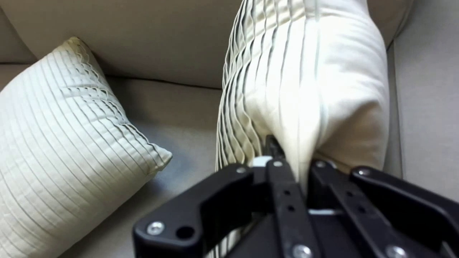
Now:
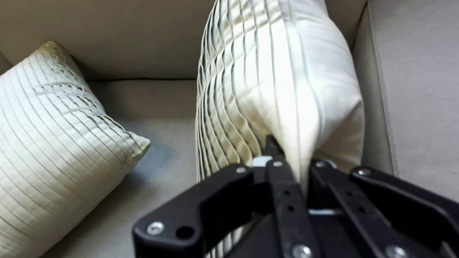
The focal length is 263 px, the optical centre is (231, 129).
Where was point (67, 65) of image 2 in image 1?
[90, 64]
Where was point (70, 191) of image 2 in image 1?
[95, 197]
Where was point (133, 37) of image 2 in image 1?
[159, 45]
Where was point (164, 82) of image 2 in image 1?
[183, 88]
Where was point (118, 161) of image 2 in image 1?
[141, 172]
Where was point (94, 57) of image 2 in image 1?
[117, 58]
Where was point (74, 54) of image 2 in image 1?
[96, 51]
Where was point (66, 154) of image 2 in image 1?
[94, 163]
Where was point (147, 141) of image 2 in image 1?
[169, 154]
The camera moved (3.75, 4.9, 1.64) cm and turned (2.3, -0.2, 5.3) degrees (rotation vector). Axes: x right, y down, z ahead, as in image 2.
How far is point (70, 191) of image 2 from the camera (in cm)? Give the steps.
Same point in image 1: (95, 197)
Lens distortion: small
Corrected for the turn = (95, 197) rotated by (-2.3, 0.2, -5.3) degrees = (102, 221)
Shift in x = 102 - 70 = 32 px
Pixels from centre = 102 - 231 = -129 px
Depth = (focal length * move right - pixels from centre * move ahead) / shift = (263 * 3.75 - (-129) * 1.64) / 32 = (986.25 - (-211.56)) / 32 = 1197.81 / 32 = 37.4 cm
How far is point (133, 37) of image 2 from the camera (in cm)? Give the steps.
Same point in image 1: (159, 45)
Lens distortion: small
Corrected for the turn = (159, 45) rotated by (-2.3, 0.2, -5.3) degrees = (154, 63)
Shift in y = 63 - 37 = 26 px
Pixels from centre = 63 - 129 = -66 px
Depth = (focal length * move down - pixels from centre * move ahead) / shift = (263 * 4.9 - (-66) * 1.64) / 26 = (1288.7 - (-108.24)) / 26 = 1396.94 / 26 = 53.7 cm
